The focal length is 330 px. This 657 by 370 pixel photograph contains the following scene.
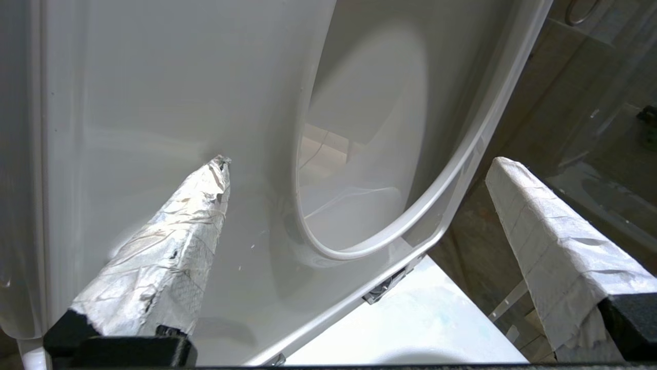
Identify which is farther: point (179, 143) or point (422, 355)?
point (422, 355)

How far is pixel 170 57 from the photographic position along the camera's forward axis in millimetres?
103

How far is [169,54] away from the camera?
10.3 cm

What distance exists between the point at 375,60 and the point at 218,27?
0.134 metres

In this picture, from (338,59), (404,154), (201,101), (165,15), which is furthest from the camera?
(404,154)

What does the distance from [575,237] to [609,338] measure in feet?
0.080

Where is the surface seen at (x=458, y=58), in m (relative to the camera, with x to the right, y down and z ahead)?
(0.107, -0.107, 0.268)

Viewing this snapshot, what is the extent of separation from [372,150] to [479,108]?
0.364ft

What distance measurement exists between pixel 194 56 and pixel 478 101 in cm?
25.8

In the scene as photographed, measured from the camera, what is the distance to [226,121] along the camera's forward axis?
0.128 meters

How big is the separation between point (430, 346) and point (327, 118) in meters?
0.298

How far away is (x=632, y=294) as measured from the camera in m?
0.067

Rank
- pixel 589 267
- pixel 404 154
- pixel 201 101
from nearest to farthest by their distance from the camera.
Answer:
pixel 589 267, pixel 201 101, pixel 404 154

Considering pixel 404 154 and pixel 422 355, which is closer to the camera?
pixel 404 154

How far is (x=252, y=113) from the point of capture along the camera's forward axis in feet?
0.434

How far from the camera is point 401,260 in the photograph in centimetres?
35.6

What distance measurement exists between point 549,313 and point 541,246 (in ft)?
0.056

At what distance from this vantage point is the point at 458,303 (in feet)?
1.468

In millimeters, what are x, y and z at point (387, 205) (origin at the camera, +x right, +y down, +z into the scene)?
(57, 14, 314)

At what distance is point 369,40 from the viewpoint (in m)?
0.207

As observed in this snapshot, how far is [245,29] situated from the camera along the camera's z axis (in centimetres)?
11.3

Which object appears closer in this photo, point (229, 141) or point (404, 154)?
point (229, 141)

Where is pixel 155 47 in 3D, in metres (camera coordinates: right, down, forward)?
(-0.052, -0.043, 0.099)
